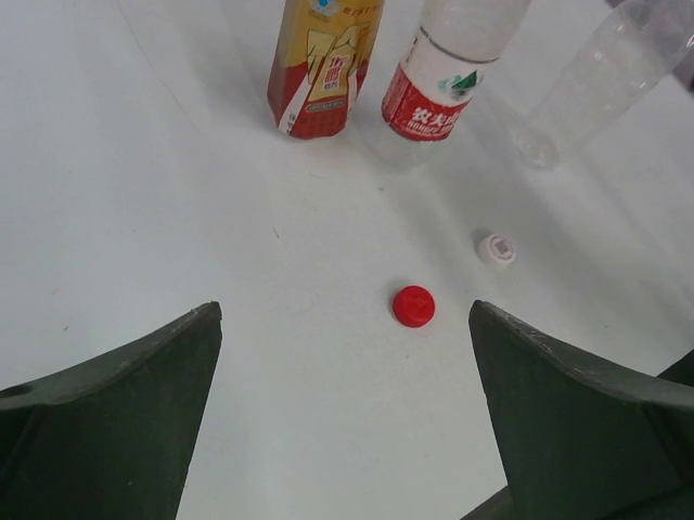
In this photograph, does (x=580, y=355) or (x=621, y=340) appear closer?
(x=580, y=355)

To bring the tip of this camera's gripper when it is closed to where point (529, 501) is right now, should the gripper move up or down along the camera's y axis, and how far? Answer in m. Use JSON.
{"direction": "down", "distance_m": 0.040}

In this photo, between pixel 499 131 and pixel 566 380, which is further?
pixel 499 131

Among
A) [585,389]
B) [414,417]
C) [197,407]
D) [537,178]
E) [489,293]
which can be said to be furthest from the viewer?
[537,178]

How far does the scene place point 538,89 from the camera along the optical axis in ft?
1.621

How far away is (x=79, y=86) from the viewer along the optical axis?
0.337 meters

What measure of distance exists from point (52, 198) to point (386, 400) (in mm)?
273

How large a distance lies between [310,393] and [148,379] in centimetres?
19.7

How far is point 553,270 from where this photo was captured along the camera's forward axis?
38.4 cm

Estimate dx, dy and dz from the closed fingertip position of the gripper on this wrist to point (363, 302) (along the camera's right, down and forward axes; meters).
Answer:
(0.012, 0.012, 0.172)

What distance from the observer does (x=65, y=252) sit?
0.281 m

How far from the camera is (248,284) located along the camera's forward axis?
30.4cm

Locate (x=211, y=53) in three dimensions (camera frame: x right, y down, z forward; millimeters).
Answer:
(-128, -194, 388)

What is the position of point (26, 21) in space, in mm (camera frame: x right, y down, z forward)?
(-270, -202, 351)

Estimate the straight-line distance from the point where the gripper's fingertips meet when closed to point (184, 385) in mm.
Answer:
57

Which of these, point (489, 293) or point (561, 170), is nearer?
point (489, 293)

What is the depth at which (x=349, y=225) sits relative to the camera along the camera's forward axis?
34.8 cm

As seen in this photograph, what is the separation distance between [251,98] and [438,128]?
169 mm

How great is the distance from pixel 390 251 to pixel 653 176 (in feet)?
1.162

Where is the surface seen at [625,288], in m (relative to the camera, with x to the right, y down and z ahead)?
(0.260, 0.024, 0.398)

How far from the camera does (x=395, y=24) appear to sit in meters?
0.477

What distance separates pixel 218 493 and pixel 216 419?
41 mm

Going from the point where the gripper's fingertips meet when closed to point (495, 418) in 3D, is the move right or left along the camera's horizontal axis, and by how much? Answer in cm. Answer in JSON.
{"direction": "right", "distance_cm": 4.5}

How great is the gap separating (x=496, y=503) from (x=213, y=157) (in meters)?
0.331

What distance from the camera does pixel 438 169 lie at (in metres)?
0.400

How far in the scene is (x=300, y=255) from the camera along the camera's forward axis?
12.79 inches

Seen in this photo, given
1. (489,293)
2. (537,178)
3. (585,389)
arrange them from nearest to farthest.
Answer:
1. (585,389)
2. (489,293)
3. (537,178)
